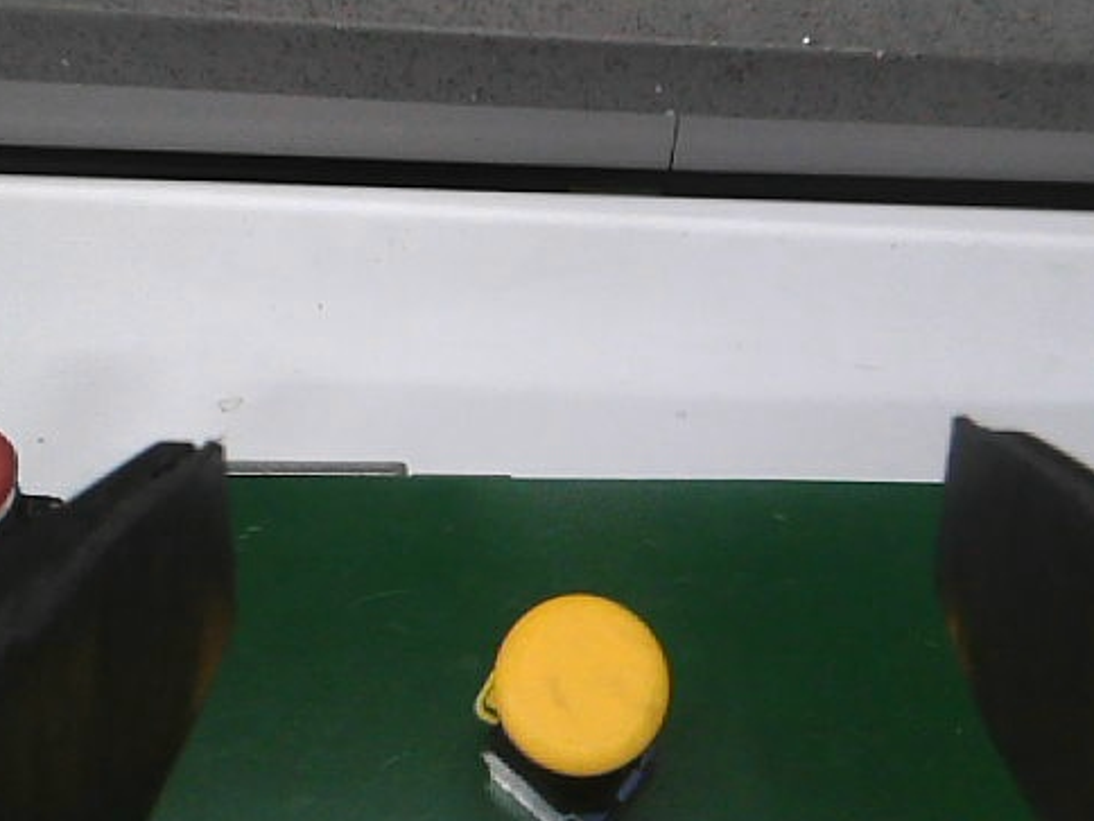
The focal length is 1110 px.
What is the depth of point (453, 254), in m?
0.497
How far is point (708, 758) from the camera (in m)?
0.303
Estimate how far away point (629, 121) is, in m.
0.498
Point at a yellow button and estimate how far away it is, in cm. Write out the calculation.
Pixel: (579, 675)
Endpoints: (553, 770), (609, 600)
Size in the image = sqrt((609 - 553)^2 + (770 - 600)^2) = 179 px
Actual size: about 3.9 cm
Distance from the camera = focal length * actual size / size in the image = 1110 * 3.9 / 179 = 24.2 cm
